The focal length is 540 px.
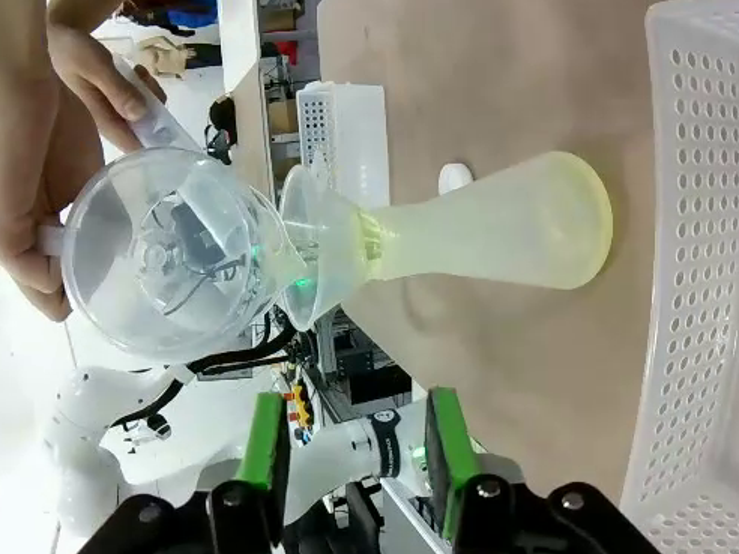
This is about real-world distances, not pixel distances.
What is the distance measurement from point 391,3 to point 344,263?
0.48 meters

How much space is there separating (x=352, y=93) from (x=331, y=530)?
2.70 m

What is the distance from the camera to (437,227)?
33.9 centimetres

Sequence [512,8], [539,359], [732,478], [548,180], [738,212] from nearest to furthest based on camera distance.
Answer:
[738,212], [732,478], [548,180], [512,8], [539,359]

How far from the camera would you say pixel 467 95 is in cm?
52.1

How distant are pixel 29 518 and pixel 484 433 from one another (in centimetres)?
421.4

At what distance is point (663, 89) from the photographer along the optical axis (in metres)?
0.22

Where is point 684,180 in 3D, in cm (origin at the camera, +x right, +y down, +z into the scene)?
(15.4, -4.7, 23.3)

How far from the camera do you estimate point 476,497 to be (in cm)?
9.9

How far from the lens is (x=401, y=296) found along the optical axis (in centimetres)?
77.1

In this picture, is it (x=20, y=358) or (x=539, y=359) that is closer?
(x=539, y=359)

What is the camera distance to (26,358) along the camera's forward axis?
4101 millimetres

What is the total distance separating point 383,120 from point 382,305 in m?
0.29

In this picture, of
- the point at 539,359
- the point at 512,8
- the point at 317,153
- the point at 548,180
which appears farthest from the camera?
the point at 317,153

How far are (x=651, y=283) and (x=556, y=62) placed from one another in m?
0.18

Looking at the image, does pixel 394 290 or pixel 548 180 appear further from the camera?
pixel 394 290

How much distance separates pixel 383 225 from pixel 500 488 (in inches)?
9.57

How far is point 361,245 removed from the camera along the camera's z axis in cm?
31.6

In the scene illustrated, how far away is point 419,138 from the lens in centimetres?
63.8

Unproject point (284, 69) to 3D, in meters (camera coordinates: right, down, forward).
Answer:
(-0.680, -1.703, 4.204)

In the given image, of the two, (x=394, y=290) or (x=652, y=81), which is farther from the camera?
(x=394, y=290)

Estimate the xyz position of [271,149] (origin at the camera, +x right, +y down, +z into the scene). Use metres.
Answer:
(-0.348, -0.457, 1.883)

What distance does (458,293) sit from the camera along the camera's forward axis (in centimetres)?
60.5
